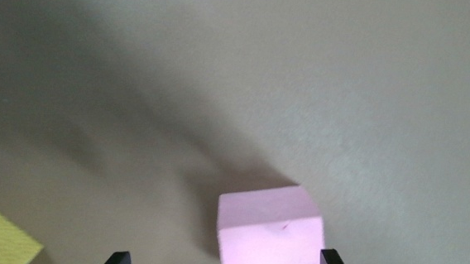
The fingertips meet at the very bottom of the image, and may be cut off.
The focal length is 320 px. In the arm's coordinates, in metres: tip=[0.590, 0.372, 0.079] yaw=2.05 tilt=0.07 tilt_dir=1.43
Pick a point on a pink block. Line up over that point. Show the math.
Pink block: at (270, 229)
Going straight down, the gripper lands at: (226, 232)
Error right in the image ≈ 0.026 m
Error up in the image ≈ 0.001 m
Image right, in the arm's axes = (cos(yaw), sin(yaw)) = (cos(2.05), sin(2.05)) = (-0.461, 0.887)
Image up, in the arm's axes = (-sin(yaw), cos(yaw)) = (-0.887, -0.461)
Move = error right × image right + error up × image up = 0.026 × (-0.461, 0.887) + 0.001 × (-0.887, -0.461) = (-0.013, 0.023) m
Goal = tip + move = (0.590, 0.372) + (-0.013, 0.023) = (0.577, 0.395) m
Length of the move = √((-0.013)² + 0.023²) = 0.026 m
Lined up before moving (within 0.02 m)? 0.026 ≥ 0.02, so no
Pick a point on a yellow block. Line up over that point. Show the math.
Yellow block: at (9, 248)
Going straight down, the gripper lands at: (226, 232)
Error right in the image ≈ -0.148 m
Error up in the image ≈ -0.020 m
Image right, in the arm's axes = (cos(yaw), sin(yaw)) = (cos(2.05), sin(2.05)) = (-0.461, 0.887)
Image up, in the arm's axes = (-sin(yaw), cos(yaw)) = (-0.887, -0.461)
Move = error right × image right + error up × image up = -0.148 × (-0.461, 0.887) + (-0.020) × (-0.887, -0.461) = (0.086, -0.122) m
Goal = tip + move = (0.590, 0.372) + (0.086, -0.122) = (0.676, 0.250) m
Length of the move = √(0.086² + (-0.122)²) = 0.149 m
Lined up before moving (within 0.02 m)? 0.149 ≥ 0.02, so no
